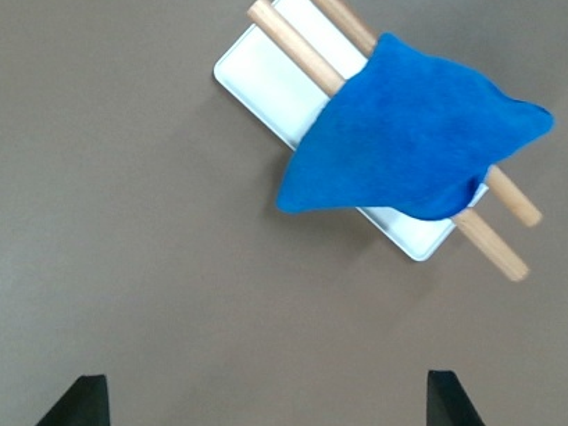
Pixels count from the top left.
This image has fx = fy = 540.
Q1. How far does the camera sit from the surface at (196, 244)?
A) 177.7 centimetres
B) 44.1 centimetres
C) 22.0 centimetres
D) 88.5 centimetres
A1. B) 44.1 centimetres

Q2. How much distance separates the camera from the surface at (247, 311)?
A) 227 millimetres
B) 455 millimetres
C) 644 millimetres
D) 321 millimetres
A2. B) 455 millimetres

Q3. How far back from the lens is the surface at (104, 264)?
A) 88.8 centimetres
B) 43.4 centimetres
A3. B) 43.4 centimetres

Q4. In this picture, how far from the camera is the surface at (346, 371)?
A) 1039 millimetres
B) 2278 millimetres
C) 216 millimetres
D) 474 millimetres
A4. D) 474 millimetres

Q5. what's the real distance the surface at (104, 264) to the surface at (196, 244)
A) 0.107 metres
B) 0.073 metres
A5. B) 0.073 metres

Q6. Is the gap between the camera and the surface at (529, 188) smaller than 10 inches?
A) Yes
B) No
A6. B) No

